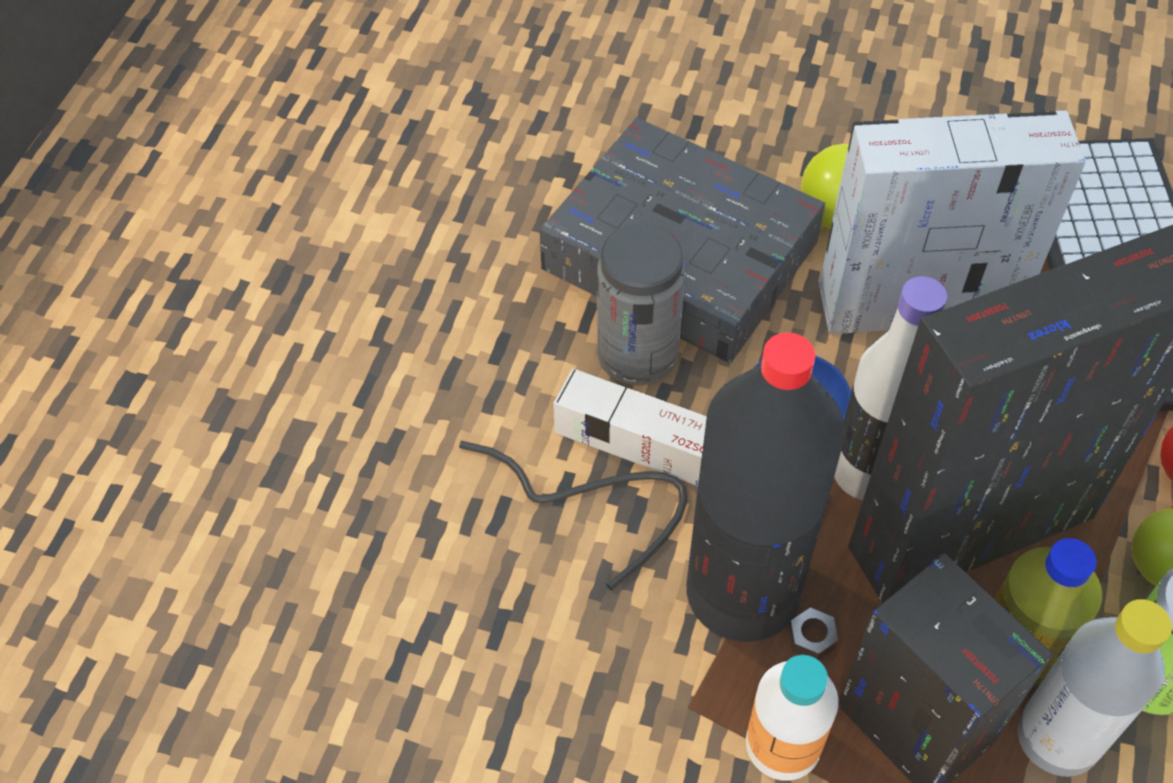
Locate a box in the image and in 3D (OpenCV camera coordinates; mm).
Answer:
(940, 673), at (220, 175, 870)

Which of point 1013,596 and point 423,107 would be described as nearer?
point 1013,596

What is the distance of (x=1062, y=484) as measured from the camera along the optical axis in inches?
40.17

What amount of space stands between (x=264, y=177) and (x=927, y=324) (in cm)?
71.8

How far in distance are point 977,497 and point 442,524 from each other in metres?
0.413

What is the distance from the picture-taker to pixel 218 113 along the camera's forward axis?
1.374 m

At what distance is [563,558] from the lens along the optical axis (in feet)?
3.600

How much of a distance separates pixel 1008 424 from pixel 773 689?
0.230m

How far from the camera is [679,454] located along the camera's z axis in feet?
3.630

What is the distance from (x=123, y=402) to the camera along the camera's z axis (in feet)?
3.880

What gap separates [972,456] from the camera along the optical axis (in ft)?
2.977

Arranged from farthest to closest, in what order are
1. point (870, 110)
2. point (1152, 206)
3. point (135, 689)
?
point (870, 110), point (1152, 206), point (135, 689)

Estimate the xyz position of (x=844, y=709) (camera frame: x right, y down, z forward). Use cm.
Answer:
(18.8, 23.1, 101.9)

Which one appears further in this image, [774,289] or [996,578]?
[774,289]

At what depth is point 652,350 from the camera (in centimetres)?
114.4

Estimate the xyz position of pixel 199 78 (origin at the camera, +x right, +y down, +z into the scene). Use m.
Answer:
(-0.388, -0.313, 1.401)

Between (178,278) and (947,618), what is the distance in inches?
29.22

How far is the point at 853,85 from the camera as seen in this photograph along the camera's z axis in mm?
1391
